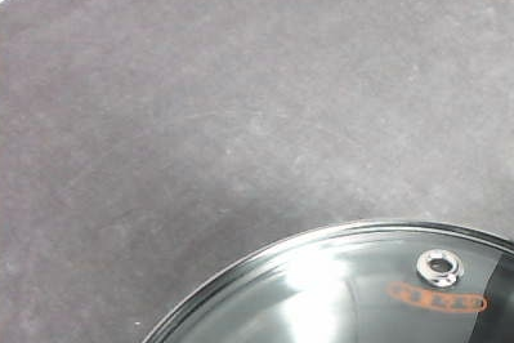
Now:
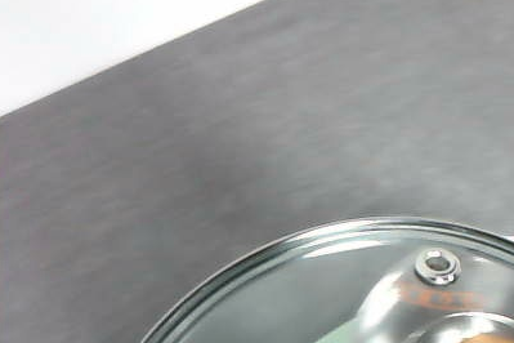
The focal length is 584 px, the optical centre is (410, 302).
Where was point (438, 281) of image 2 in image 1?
moved
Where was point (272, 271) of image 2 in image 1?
moved
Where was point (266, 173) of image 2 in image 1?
[61, 207]
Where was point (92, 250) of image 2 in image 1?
out of view
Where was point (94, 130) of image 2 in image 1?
out of view
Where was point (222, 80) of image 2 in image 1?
out of view
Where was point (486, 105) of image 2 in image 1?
[365, 57]
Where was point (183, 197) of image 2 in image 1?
out of view
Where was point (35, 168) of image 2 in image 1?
out of view
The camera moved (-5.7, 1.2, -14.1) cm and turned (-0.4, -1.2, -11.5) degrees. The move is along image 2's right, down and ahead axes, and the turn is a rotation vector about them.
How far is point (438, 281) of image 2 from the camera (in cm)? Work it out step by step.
In image 1: it moved, so can't triangulate
Depth by eye ≈ 17.5 cm
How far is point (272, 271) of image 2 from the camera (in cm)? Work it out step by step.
In image 1: it moved, so can't triangulate
Depth by eye ≈ 16.6 cm
